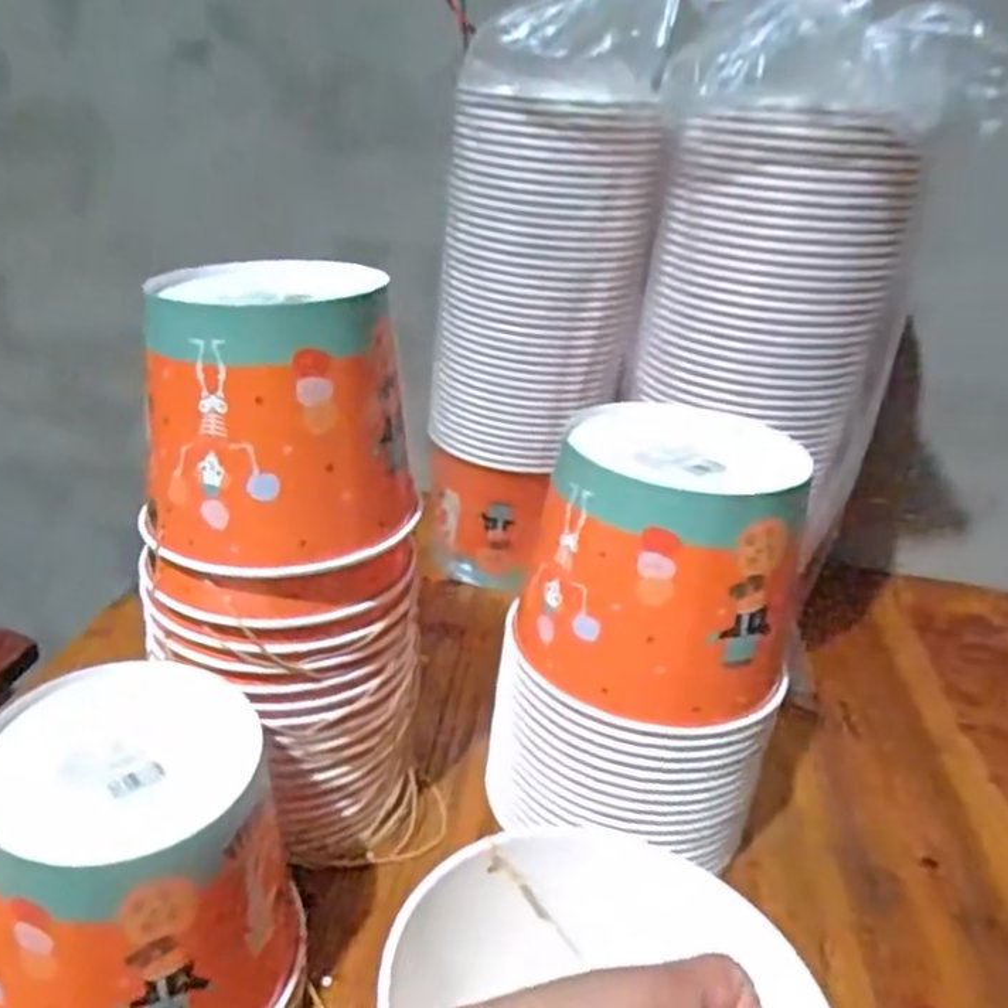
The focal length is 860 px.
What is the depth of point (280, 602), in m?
0.429
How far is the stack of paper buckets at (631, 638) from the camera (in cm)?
51.7
